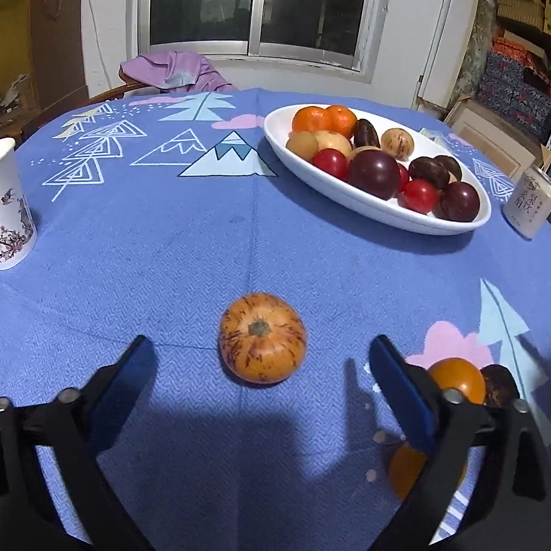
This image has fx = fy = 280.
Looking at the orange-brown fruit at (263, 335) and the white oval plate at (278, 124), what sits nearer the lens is the orange-brown fruit.
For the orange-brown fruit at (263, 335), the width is 0.038 m.
